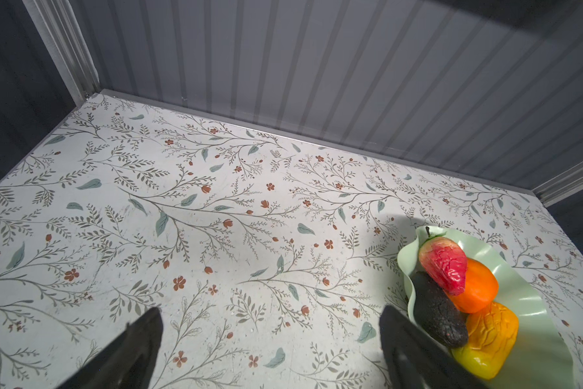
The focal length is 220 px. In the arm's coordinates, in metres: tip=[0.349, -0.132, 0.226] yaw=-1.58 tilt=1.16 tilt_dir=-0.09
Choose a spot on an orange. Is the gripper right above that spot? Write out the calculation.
Orange: at (479, 285)
Spot straight below the gripper: (232, 362)
Offset right in the image ≈ 0.328 m
Offset up in the image ≈ 0.077 m
Image right, in the arm's axes = (cos(yaw), sin(yaw)) = (cos(-1.58), sin(-1.58)) = (-0.009, -1.000)
Image up, in the arm's axes = (-sin(yaw), cos(yaw)) = (1.000, -0.009)
Move = offset right × image right + offset up × image up = 0.328 × (-0.009, -1.000) + 0.077 × (1.000, -0.009) = (0.074, -0.329) m
Goal = tip + move = (0.349, -0.132) + (0.074, -0.329) = (0.423, -0.461) m
Length of the move = √(0.074² + (-0.329)²) = 0.337 m
Lined up (within 0.02 m)? 0.337 ≥ 0.02, so no
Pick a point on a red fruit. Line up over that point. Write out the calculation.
Red fruit: at (444, 265)
Spot straight below the gripper: (232, 362)
Offset right in the image ≈ 0.269 m
Offset up in the image ≈ 0.094 m
Image right, in the arm's axes = (cos(yaw), sin(yaw)) = (cos(-1.58), sin(-1.58)) = (-0.009, -1.000)
Image up, in the arm's axes = (-sin(yaw), cos(yaw)) = (1.000, -0.009)
Move = offset right × image right + offset up × image up = 0.269 × (-0.009, -1.000) + 0.094 × (1.000, -0.009) = (0.092, -0.270) m
Goal = tip + move = (0.349, -0.132) + (0.092, -0.270) = (0.441, -0.402) m
Length of the move = √(0.092² + (-0.270)²) = 0.285 m
Lined up before the move (within 0.02 m)? 0.285 ≥ 0.02, so no
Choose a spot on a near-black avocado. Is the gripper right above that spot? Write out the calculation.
Near-black avocado: at (438, 312)
Spot straight below the gripper: (232, 362)
Offset right in the image ≈ 0.263 m
Offset up in the image ≈ 0.047 m
Image right, in the arm's axes = (cos(yaw), sin(yaw)) = (cos(-1.58), sin(-1.58)) = (-0.009, -1.000)
Image up, in the arm's axes = (-sin(yaw), cos(yaw)) = (1.000, -0.009)
Move = offset right × image right + offset up × image up = 0.263 × (-0.009, -1.000) + 0.047 × (1.000, -0.009) = (0.045, -0.263) m
Goal = tip + move = (0.349, -0.132) + (0.045, -0.263) = (0.394, -0.395) m
Length of the move = √(0.045² + (-0.263)²) = 0.267 m
Lined up (within 0.02 m)? 0.267 ≥ 0.02, so no
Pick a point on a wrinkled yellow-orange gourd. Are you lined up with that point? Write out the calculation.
Wrinkled yellow-orange gourd: at (488, 336)
Spot straight below the gripper: (232, 362)
Offset right in the image ≈ 0.332 m
Offset up in the image ≈ 0.024 m
Image right, in the arm's axes = (cos(yaw), sin(yaw)) = (cos(-1.58), sin(-1.58)) = (-0.009, -1.000)
Image up, in the arm's axes = (-sin(yaw), cos(yaw)) = (1.000, -0.009)
Move = offset right × image right + offset up × image up = 0.332 × (-0.009, -1.000) + 0.024 × (1.000, -0.009) = (0.021, -0.332) m
Goal = tip + move = (0.349, -0.132) + (0.021, -0.332) = (0.370, -0.464) m
Length of the move = √(0.021² + (-0.332)²) = 0.333 m
Lined up (within 0.02 m)? 0.333 ≥ 0.02, so no
